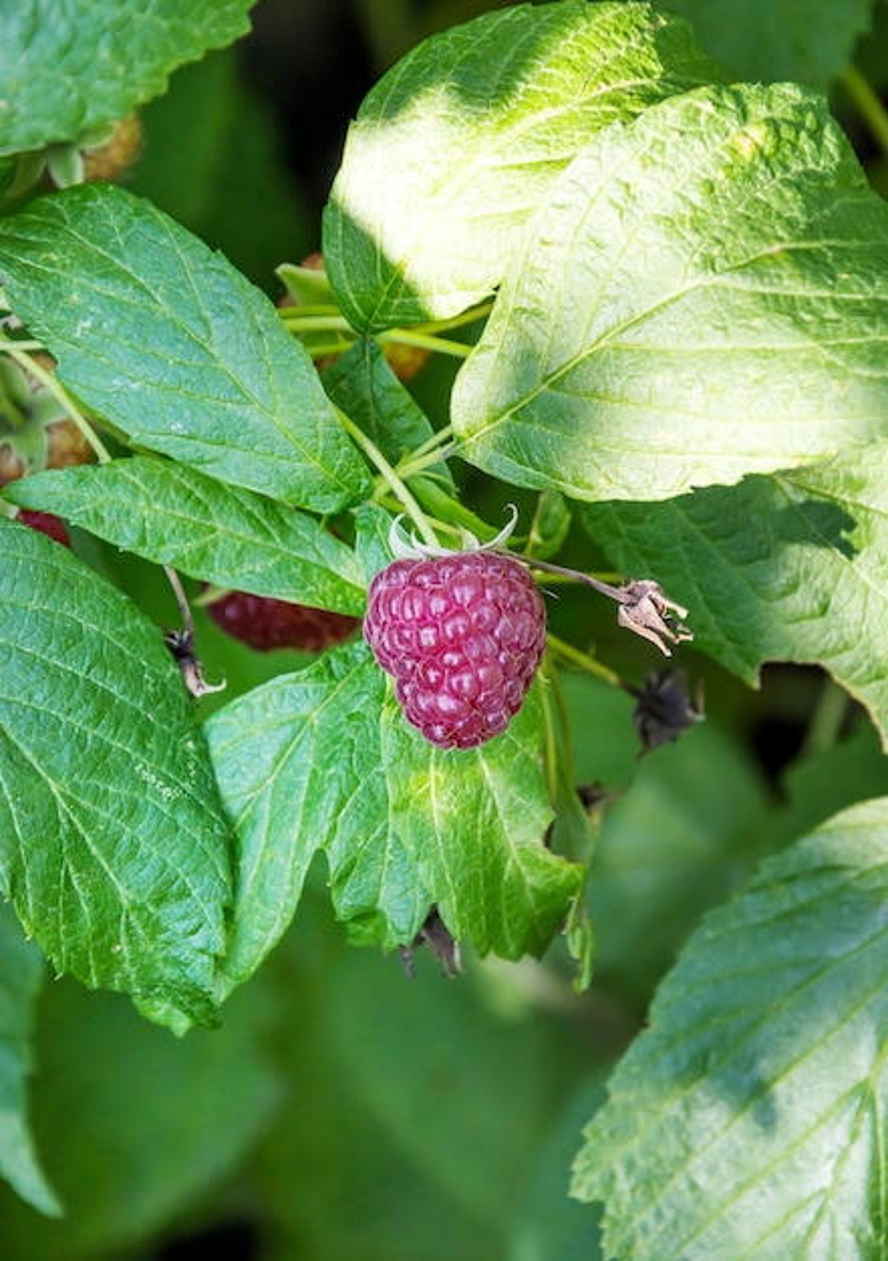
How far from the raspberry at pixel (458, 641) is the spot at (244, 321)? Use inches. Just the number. 1.8
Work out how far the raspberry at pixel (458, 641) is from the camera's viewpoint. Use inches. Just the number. 9.8
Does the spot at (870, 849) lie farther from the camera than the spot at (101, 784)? yes
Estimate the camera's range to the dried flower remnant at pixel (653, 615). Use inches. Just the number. 9.8
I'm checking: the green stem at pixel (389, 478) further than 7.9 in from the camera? yes
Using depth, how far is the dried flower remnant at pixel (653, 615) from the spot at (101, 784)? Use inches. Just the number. 2.7
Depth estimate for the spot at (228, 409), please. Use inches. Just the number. 10.4
